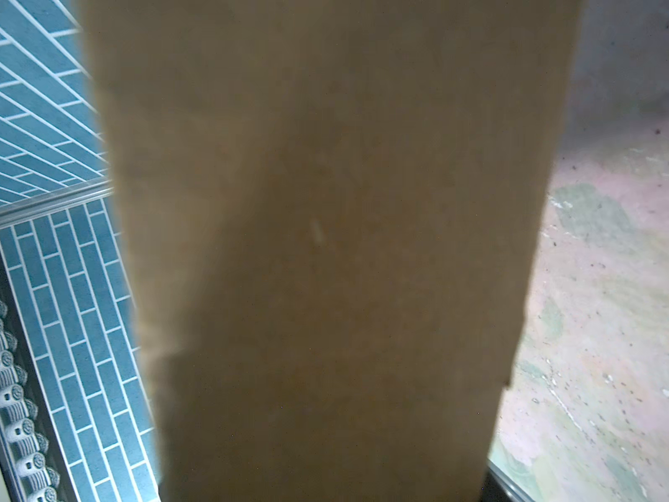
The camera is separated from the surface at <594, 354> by 169mm.
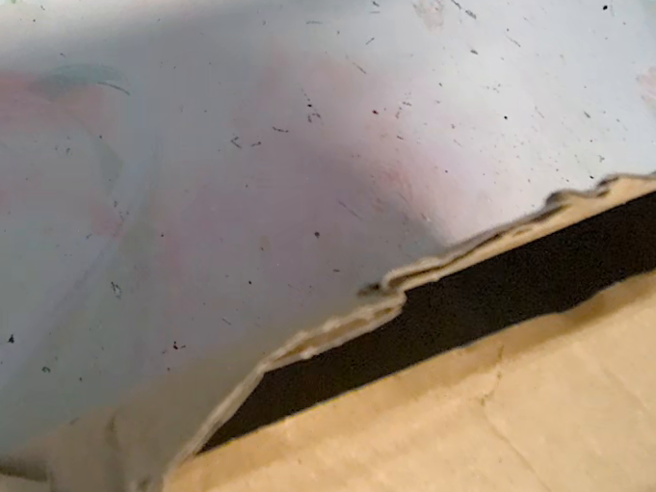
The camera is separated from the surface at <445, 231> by 416mm.
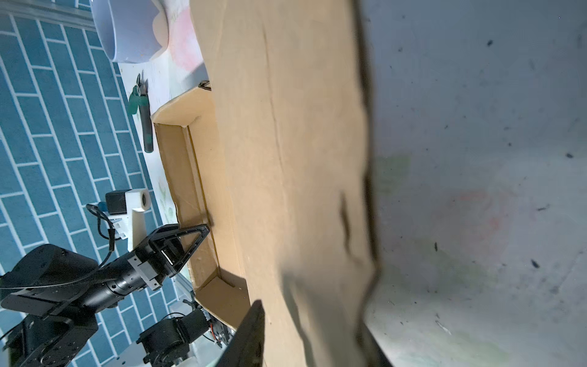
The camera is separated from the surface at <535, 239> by 119mm.
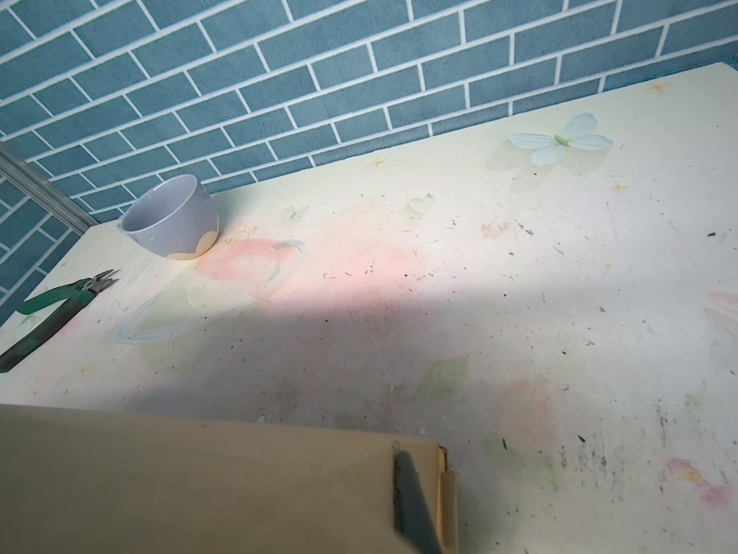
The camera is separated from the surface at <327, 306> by 345mm.
